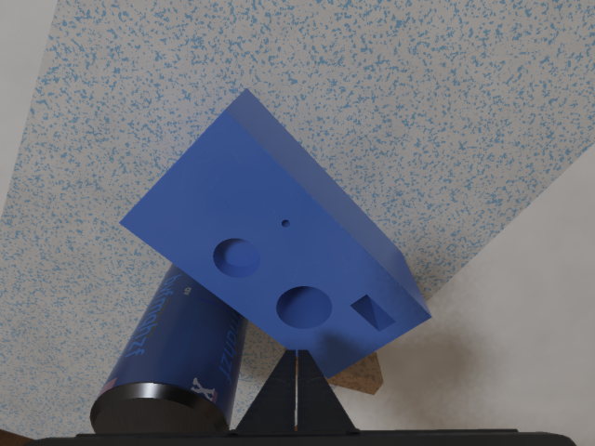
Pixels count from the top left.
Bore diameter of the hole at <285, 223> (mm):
4
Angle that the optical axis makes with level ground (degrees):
62
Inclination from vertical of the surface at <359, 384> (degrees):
90
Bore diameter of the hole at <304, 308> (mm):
32
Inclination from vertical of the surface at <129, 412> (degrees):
90
